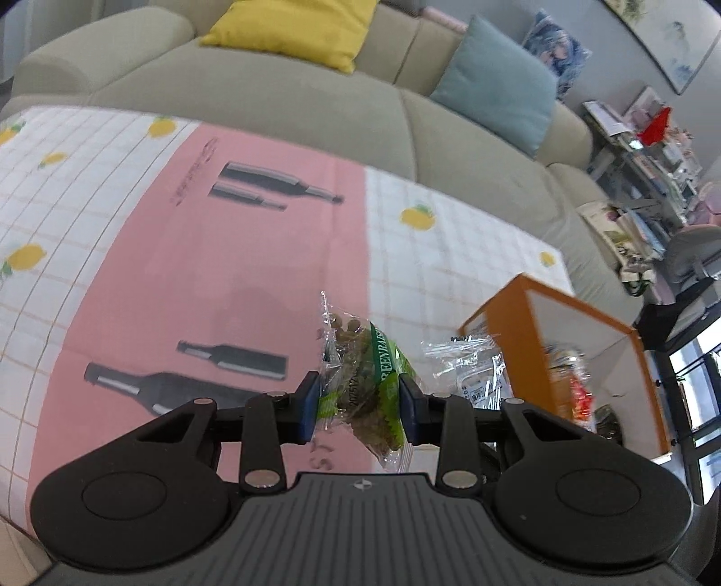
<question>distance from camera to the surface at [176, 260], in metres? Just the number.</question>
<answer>0.303</answer>
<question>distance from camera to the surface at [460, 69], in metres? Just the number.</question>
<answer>0.896</answer>
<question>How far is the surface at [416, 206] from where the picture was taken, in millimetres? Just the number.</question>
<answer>530</answer>
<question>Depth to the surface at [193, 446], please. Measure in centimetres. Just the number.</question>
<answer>6.8</answer>
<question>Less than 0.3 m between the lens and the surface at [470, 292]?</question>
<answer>No.</answer>
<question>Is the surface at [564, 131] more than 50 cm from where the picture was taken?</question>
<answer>Yes.</answer>
